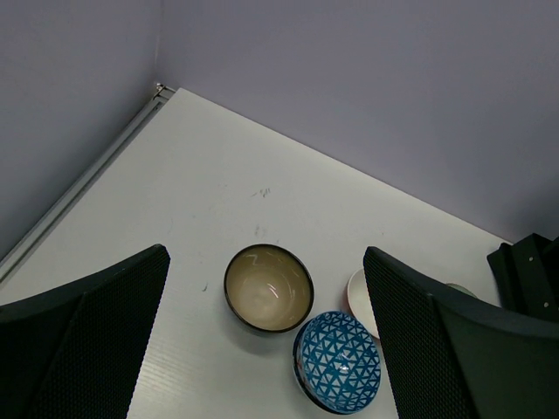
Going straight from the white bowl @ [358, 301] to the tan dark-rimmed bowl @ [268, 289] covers 6.0 in.
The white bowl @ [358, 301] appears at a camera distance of 21.4 in.
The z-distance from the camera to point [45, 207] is 20.3 in.
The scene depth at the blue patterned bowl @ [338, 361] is 18.3 in.
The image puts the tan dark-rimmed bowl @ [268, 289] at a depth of 19.5 in.
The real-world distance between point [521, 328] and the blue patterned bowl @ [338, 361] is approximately 17.5 in.
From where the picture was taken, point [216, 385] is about 16.5 in away.
